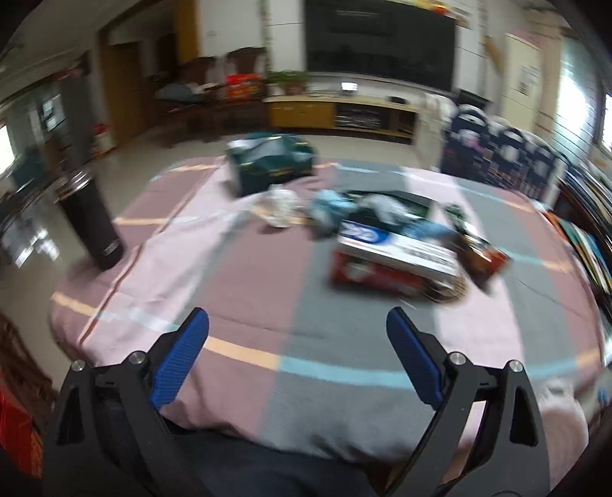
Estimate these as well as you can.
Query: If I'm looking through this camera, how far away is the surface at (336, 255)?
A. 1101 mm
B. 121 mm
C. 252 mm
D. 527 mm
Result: C
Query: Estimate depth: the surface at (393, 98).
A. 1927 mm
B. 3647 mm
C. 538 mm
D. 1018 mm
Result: A
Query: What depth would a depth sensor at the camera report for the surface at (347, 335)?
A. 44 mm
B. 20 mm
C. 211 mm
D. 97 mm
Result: C
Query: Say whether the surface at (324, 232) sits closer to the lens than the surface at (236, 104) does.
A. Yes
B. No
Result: A
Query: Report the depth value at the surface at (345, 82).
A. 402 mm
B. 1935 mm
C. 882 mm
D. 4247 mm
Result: B
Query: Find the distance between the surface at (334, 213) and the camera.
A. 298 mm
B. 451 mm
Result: A
